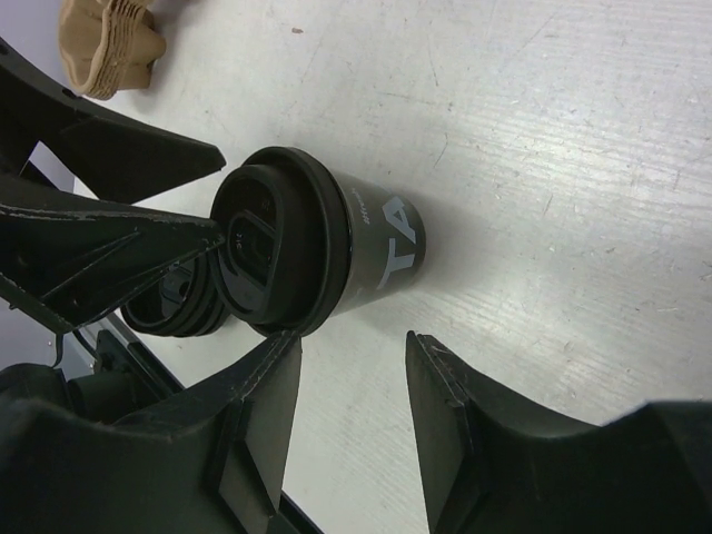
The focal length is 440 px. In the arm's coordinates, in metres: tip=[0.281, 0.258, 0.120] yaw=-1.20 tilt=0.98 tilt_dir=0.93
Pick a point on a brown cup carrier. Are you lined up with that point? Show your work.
Brown cup carrier: at (109, 43)
Going straight down, the gripper lands at: (479, 286)
Offset right in the picture ≈ -0.320 m
Offset up in the picture ≈ 0.192 m
Picture right, in the arm's axes = (cos(yaw), sin(yaw)) = (cos(-1.20), sin(-1.20)) = (0.362, -0.932)
Picture up, in the arm's axes = (-sin(yaw), cos(yaw)) = (0.932, 0.362)
Move = offset right × picture right + offset up × picture up = -0.320 × (0.362, -0.932) + 0.192 × (0.932, 0.362) = (0.063, 0.368) m
Target = tip + move = (0.281, 0.258) + (0.063, 0.368) = (0.344, 0.626) m
Length of the move = √(0.063² + 0.368²) = 0.373 m
Lined up (within 0.02 m)? 0.373 ≥ 0.02, so no
